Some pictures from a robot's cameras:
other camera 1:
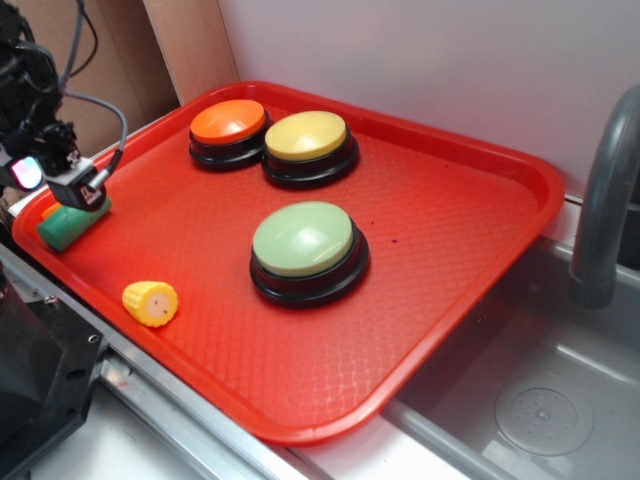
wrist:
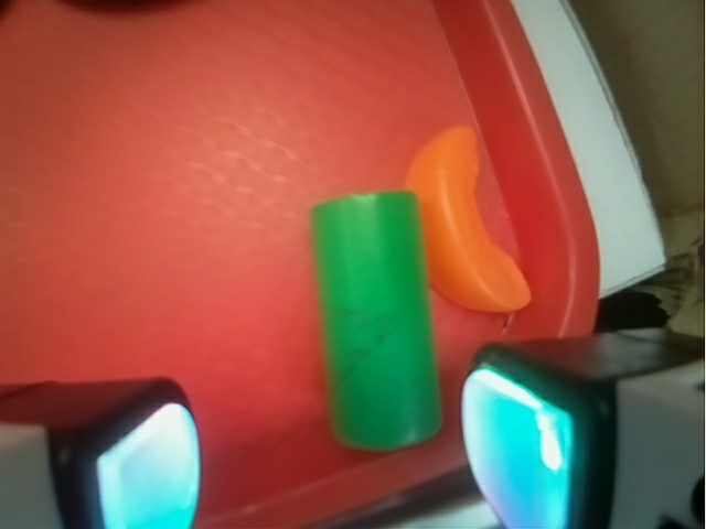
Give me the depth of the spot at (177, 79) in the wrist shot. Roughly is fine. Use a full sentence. Looking through the camera, the spot at (177, 79) in the wrist shot is about 125 millimeters away.
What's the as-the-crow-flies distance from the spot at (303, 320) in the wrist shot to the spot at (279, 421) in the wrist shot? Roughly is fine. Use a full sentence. The distance from the spot at (303, 320) in the wrist shot to the spot at (279, 421) in the wrist shot is 34 millimeters.
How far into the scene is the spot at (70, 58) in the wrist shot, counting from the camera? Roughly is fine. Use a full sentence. The camera sees the spot at (70, 58) in the wrist shot at a depth of 121 millimeters.
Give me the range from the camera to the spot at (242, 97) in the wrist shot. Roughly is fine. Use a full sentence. The range from the camera to the spot at (242, 97) in the wrist shot is 128 millimeters.
